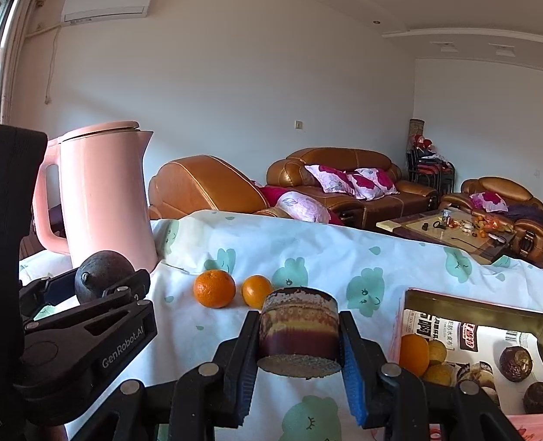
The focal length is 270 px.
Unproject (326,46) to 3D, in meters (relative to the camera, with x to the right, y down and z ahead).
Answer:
(0.614, -2.195, 2.755)

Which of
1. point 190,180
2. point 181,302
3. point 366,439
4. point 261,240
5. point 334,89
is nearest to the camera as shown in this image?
point 366,439

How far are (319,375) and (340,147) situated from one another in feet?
11.279

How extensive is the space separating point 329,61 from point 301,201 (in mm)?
2431

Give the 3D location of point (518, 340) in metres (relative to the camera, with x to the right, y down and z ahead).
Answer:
(0.277, 0.127, 0.179)

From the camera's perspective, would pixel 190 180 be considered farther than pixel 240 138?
No

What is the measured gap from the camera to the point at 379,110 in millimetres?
3526

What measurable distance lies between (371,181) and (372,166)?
577mm

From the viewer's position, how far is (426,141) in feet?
12.151

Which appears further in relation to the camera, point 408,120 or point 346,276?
point 408,120

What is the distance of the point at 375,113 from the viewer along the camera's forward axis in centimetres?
350.1

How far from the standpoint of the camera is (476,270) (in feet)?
0.813

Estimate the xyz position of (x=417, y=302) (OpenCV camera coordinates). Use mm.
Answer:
(150, 83, 235)

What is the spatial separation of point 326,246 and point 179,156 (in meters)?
2.214

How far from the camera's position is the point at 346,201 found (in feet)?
7.143

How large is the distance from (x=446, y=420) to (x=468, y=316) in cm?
23.3

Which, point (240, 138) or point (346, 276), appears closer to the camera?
point (346, 276)

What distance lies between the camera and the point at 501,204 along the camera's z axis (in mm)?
2446

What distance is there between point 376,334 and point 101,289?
243mm

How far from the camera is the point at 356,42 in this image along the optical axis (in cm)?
296.8

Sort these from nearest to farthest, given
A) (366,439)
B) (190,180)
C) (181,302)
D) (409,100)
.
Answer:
1. (366,439)
2. (181,302)
3. (190,180)
4. (409,100)

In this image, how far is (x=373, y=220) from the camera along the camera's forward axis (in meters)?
2.355

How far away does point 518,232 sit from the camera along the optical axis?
2.085m
